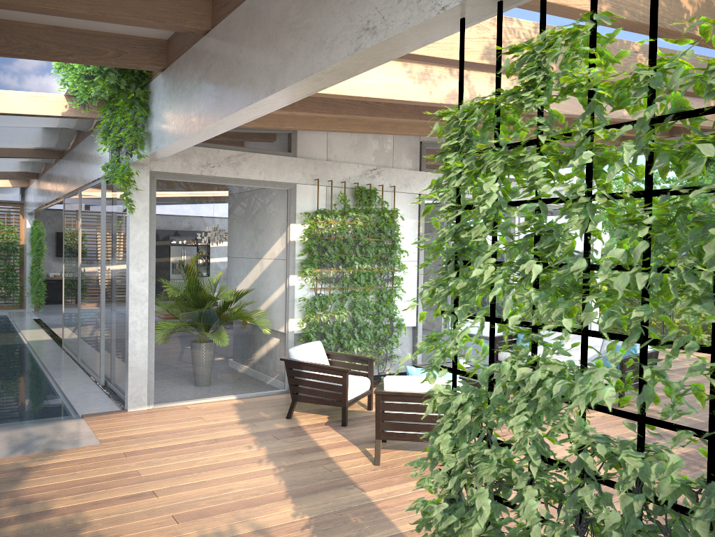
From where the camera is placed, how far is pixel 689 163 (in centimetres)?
156

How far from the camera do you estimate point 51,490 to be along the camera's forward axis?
4.55 metres

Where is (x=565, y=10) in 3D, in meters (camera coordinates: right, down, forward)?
(1.19, -1.48, 3.55)

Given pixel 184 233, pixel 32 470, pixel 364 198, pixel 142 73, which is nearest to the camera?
pixel 32 470

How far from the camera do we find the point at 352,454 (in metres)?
5.50

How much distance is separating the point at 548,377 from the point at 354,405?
17.9 feet

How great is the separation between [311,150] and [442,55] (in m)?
3.70

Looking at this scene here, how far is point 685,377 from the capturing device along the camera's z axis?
1.60 meters

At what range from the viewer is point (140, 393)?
6.86 m

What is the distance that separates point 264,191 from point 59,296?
14.7 meters

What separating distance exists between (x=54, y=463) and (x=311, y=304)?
139 inches

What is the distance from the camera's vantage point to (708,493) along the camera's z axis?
1.59m

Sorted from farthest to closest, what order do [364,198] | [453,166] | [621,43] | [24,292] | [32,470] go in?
[24,292]
[364,198]
[621,43]
[32,470]
[453,166]

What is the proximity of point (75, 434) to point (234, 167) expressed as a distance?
3.37 meters

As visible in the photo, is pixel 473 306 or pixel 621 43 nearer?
pixel 473 306

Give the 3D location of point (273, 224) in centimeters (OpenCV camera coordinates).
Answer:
(-105, -54, 773)

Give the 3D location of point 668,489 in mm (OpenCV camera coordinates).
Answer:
(840, 595, 1673)

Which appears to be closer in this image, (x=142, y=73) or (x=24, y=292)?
(x=142, y=73)

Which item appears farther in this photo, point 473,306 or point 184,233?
point 184,233

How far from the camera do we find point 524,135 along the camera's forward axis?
2.35 meters

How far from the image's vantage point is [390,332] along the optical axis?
8.55m

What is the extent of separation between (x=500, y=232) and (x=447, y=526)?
41.8 inches

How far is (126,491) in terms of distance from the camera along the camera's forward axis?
4.55m
